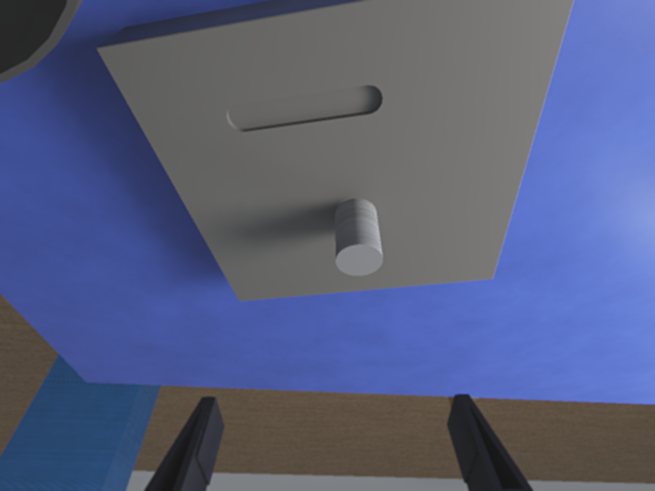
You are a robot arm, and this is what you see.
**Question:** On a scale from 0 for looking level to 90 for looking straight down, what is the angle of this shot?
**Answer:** 44 deg.

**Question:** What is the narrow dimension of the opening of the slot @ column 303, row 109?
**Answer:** 1.6 cm.

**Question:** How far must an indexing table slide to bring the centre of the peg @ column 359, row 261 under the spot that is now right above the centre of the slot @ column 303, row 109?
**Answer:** 8.1 cm.

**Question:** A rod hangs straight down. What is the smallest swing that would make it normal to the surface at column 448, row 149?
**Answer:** 0 deg.

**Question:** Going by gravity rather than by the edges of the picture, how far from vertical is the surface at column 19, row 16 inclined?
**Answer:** 34 deg.

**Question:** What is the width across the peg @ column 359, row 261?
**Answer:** 2.8 cm.

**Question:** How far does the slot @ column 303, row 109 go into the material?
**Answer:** 0.4 cm.

